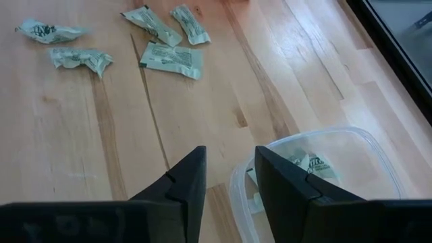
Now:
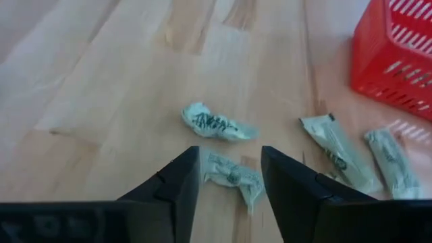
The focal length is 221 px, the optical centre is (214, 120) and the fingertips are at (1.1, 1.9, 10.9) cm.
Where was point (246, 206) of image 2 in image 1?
[96, 75]
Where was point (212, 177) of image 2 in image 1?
[63, 63]
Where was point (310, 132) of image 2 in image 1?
[130, 19]
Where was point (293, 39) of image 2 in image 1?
out of view
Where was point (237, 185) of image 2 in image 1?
[82, 63]
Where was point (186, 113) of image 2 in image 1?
[22, 28]
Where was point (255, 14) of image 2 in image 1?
out of view
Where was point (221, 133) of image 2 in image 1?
[56, 33]
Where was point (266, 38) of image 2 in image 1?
out of view
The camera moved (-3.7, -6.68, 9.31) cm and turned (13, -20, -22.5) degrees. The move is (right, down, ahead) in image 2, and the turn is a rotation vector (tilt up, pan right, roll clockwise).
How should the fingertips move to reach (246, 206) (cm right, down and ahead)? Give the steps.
Match in image 1: (96, 75)
Lens distortion: small
Without the rotation = (96, 75) rotated by (-13, 20, 22.5) degrees = (196, 105)
Disparity in y = 105 - 206 = -101 px
Pixels from centre = 105 - 120 = -15 px
Depth = (focal length × move down - pixels from centre × move ahead) / disparity = (221 × (-6.68) - (-15) × 9.31) / (-101) = (-1476.28 - (-139.65)) / (-101) = -1336.63 / (-101) = 13.2 cm
Right of the camera = (x - centre x) × depth / focal length = (246 - 214) × 13.2 / 221 = 1.9 cm
Down from the camera = (y - centre y) × depth / focal length = (206 - 120) × 13.2 / 221 = 5.1 cm
From the fingertips = (right, down, depth) - fingertips = (1.9, 5.1, 13.2) - (1.1, 1.9, 10.9) = (0.8, 3.2, 2.3) cm
Is that point where the fingertips would close? no
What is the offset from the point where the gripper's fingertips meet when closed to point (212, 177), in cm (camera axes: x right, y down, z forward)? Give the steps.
Match in image 1: (63, 63)
Lens distortion: small
Without the rotation = (63, 63) rotated by (-13, 20, 22.5) degrees = (178, 87)
Disparity in y = 87 - 177 = -90 px
Pixels from centre = 87 - 120 = -33 px
Depth = (focal length × move down - pixels from centre × move ahead) / disparity = (221 × (-6.68) - (-33) × 9.31) / (-90) = (-1476.28 - (-307.23)) / (-90) = -1169.05 / (-90) = 13.0 cm
Right of the camera = (x - centre x) × depth / focal length = (212 - 214) × 13.0 / 221 = -0.1 cm
Down from the camera = (y - centre y) × depth / focal length = (177 - 120) × 13.0 / 221 = 3.4 cm
From the fingertips = (right, down, depth) - fingertips = (-0.1, 3.4, 13.0) - (1.1, 1.9, 10.9) = (-1.2, 1.5, 2.1) cm
Is that point where the fingertips would close? no
